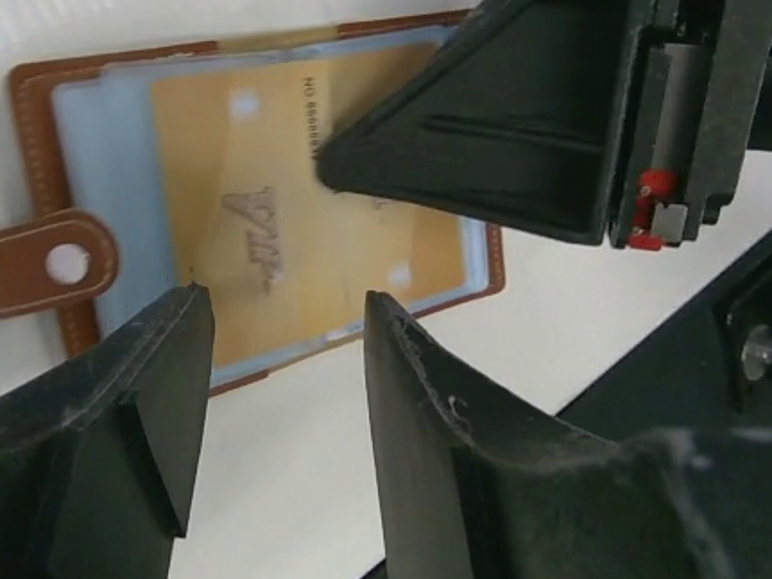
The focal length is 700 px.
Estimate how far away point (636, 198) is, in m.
0.164
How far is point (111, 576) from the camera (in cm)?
8.1
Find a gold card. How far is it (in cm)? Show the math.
Location: (287, 251)
Endpoints: (290, 63), (333, 332)
Apparent size = √((333 − 290)² + (332 − 63)²) = 272 px
Physical size ≈ 8.5 cm
Distance from the camera = focal length × physical size ÷ apparent size = 700 × 8.5 ÷ 272 = 21.9 cm
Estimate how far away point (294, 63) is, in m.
0.206
